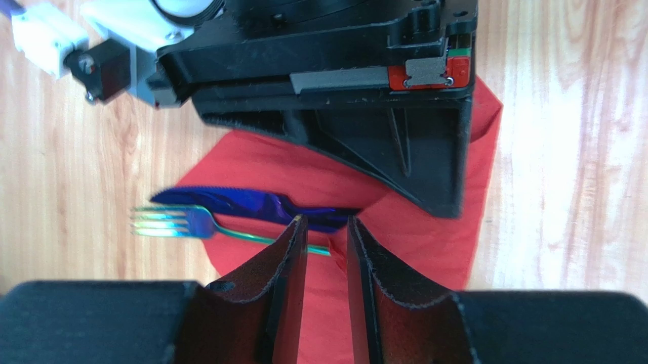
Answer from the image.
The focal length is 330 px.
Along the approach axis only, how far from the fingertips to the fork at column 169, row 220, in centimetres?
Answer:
about 5.2 centimetres
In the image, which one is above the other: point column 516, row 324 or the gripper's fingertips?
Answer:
the gripper's fingertips
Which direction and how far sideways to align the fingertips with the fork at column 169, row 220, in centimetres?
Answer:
left by 11.6 centimetres
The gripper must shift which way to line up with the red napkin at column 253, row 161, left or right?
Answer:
left
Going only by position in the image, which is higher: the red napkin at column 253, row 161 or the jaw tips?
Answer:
the red napkin at column 253, row 161
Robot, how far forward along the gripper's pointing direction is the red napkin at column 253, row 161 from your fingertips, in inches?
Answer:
about 2.6 inches
